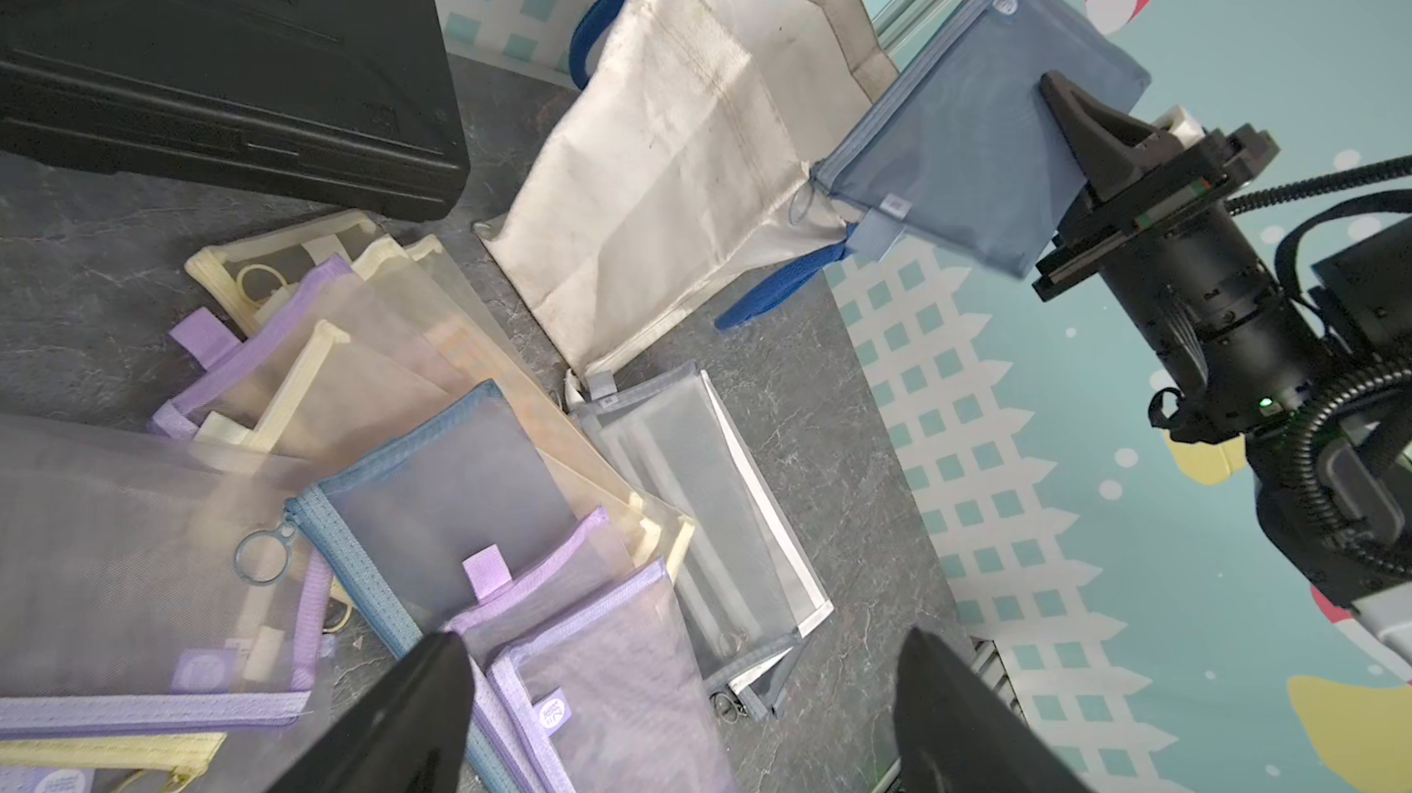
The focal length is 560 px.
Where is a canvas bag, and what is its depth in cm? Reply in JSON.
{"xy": [745, 67], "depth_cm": 30.9}
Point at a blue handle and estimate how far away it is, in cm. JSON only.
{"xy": [801, 268], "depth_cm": 37.7}
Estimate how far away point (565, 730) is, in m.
0.353
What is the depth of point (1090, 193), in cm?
30.9
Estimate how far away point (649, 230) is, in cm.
38.7
